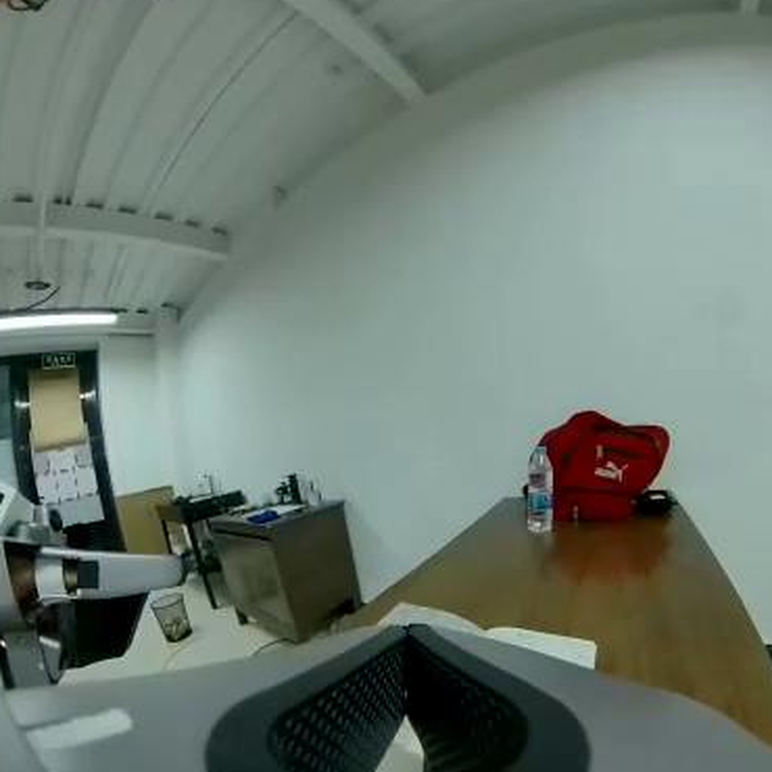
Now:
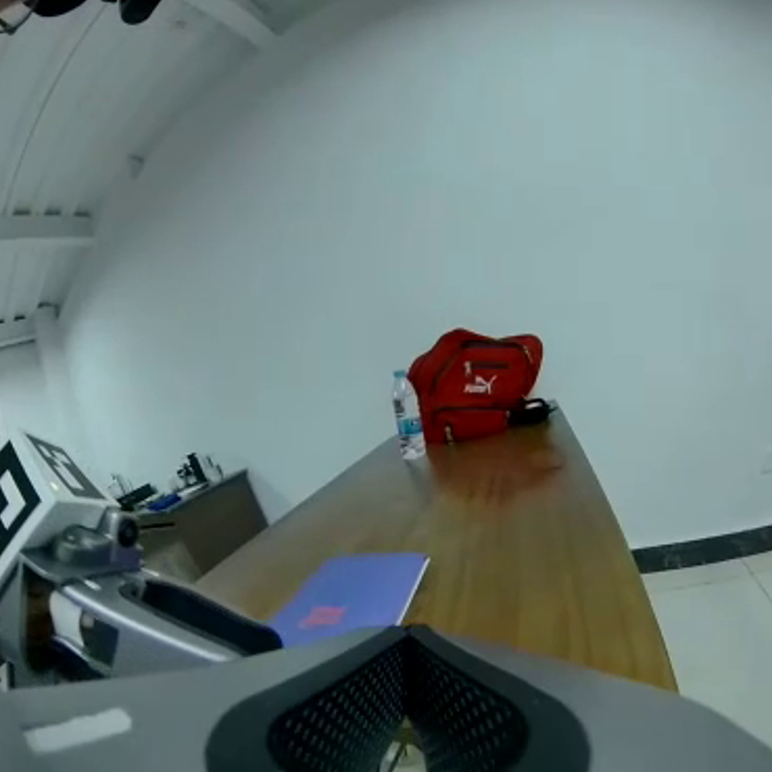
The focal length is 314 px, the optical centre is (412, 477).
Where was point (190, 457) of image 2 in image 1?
[291, 478]
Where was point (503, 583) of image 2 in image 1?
[677, 676]
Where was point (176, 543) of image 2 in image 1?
[266, 558]
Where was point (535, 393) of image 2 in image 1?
[657, 484]
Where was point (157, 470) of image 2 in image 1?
[255, 482]
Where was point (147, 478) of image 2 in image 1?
[240, 486]
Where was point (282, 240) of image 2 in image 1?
[423, 296]
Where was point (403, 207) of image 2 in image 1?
[548, 285]
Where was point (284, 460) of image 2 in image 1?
[393, 505]
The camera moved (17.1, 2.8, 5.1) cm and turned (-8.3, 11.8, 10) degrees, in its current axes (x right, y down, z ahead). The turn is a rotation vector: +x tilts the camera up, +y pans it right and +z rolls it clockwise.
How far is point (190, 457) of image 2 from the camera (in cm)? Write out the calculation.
Match in image 1: (291, 478)
Lens distortion: too large to triangulate
Depth by eye ≈ 162.7 cm
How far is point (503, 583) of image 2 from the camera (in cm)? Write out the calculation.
Match in image 1: (677, 676)
Lens distortion: too large to triangulate
Depth by eye ≈ 27.5 cm
